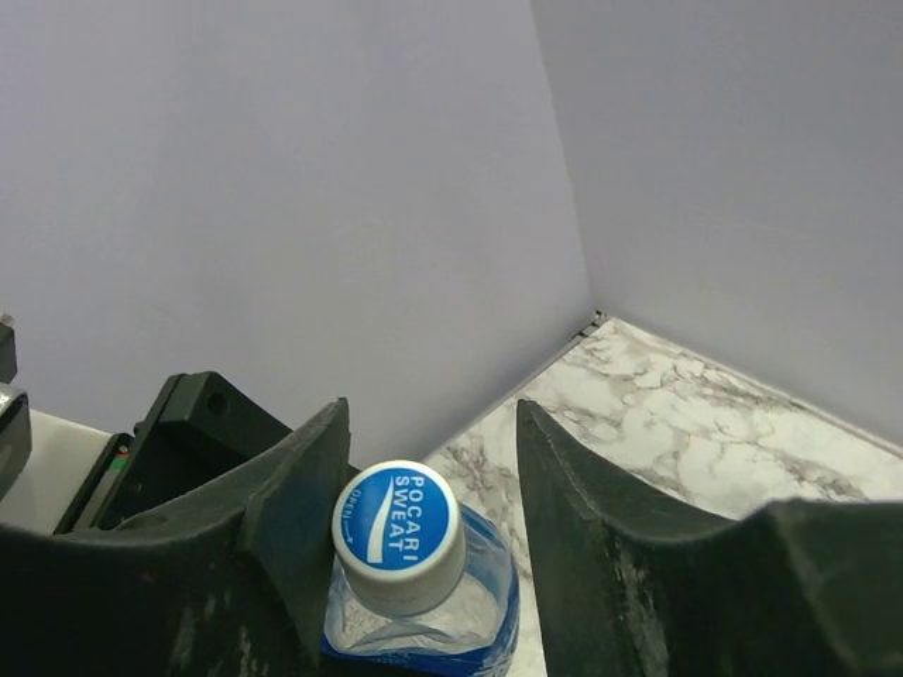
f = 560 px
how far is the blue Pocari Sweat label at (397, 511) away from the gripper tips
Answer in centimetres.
Approximately 3.2 cm
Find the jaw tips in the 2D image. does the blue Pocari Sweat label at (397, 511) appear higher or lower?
Lower
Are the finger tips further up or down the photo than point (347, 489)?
Up
